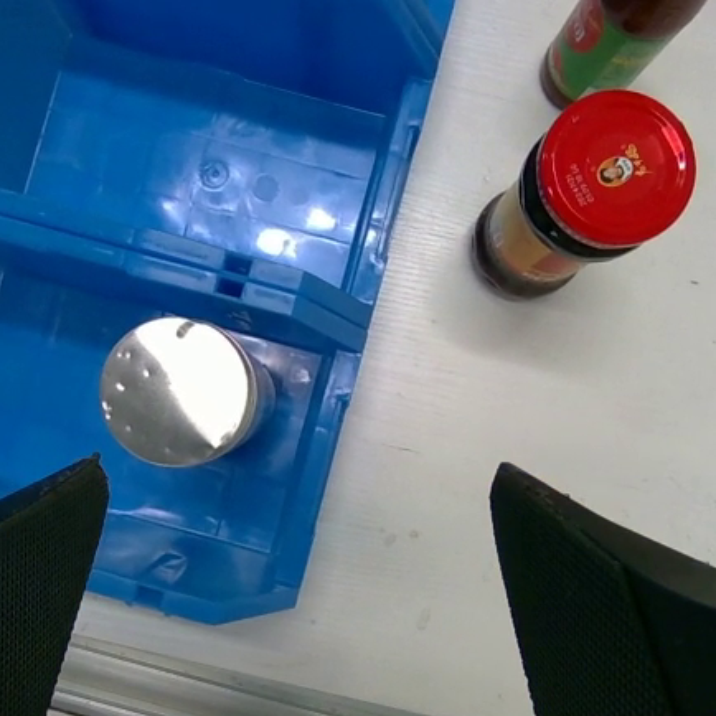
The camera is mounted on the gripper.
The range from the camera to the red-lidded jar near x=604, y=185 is 0.27 m.
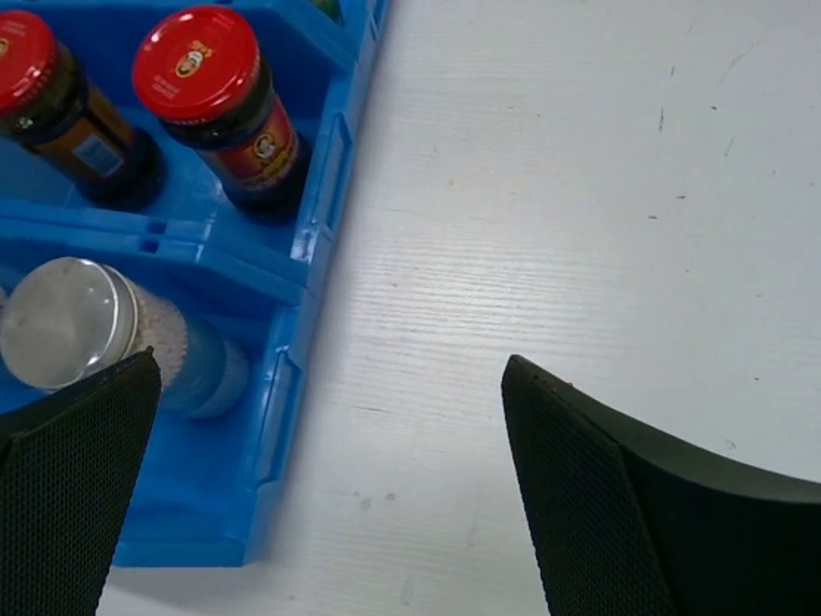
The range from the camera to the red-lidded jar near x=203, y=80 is 0.28 m.
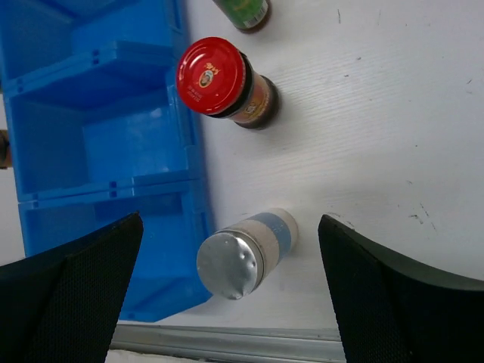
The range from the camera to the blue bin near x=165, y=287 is 0.40 m.
